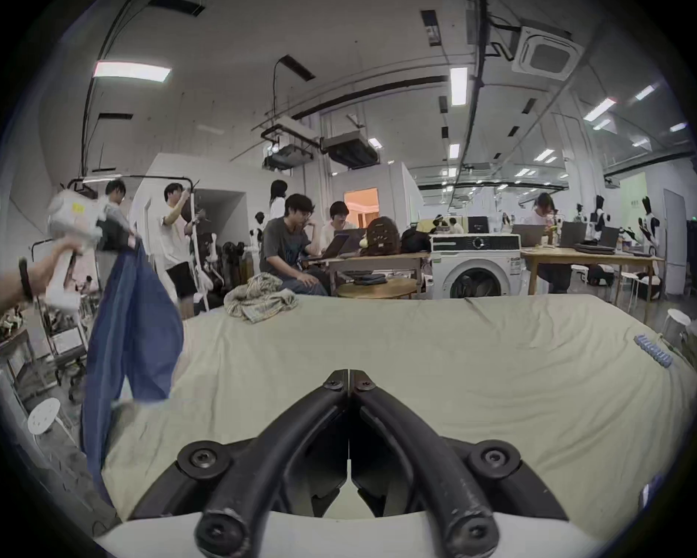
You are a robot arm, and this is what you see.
<question>Is point (225, 127) farther from the camera than point (193, 212), or is it the other way around?</question>
<answer>Point (225, 127), I'd say.</answer>
<question>From the camera's viewpoint, is point (272, 296) closer in than point (267, 390)?</question>
<answer>no</answer>
<question>Tell me how far into the scene point (278, 103) sits, measured from the camera.</question>
<answer>4488 millimeters, roughly.</answer>
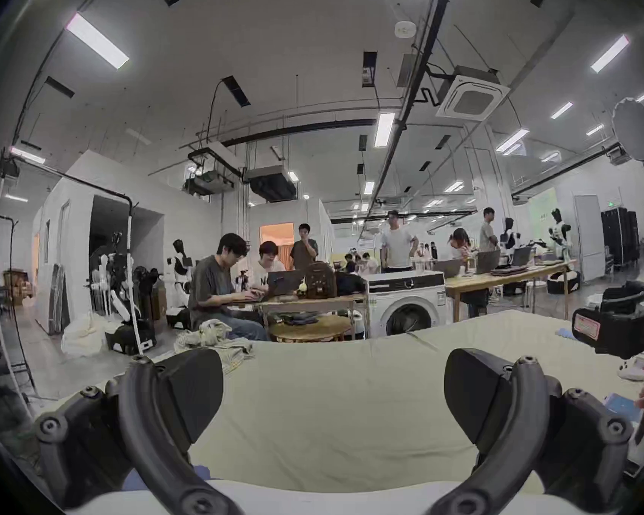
<question>Is point (277, 229) farther from the camera than point (281, 102), or is it the other way around?</question>
<answer>Point (277, 229), I'd say.</answer>
<question>From the camera's viewpoint, is point (283, 125) closer in than point (244, 417)?</question>
<answer>no</answer>
<question>Tell me how far into the scene point (212, 237) sits, measured from the camera.</question>
<answer>5773 millimeters, roughly.</answer>
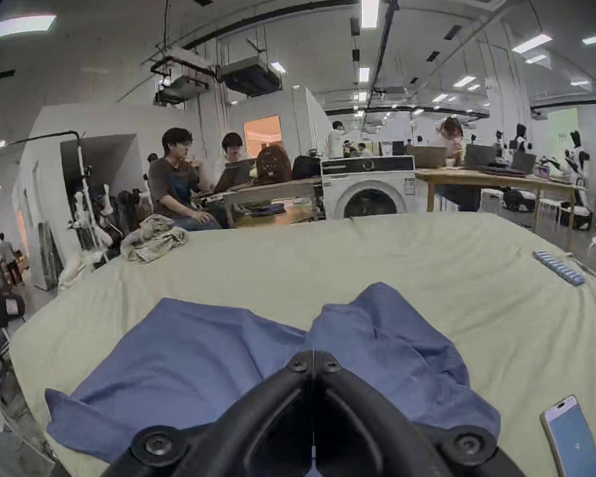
<question>Is point (361, 121) farther from the camera than point (285, 91), or is it the other way around?</question>
<answer>Point (361, 121), I'd say.</answer>
<question>From the camera's viewpoint, is point (429, 86) closer in than point (169, 342)?</question>
<answer>no</answer>
<question>Tell me how far into the scene point (181, 91) sits, measured from the camera.</question>
<answer>4480 millimeters, roughly.</answer>
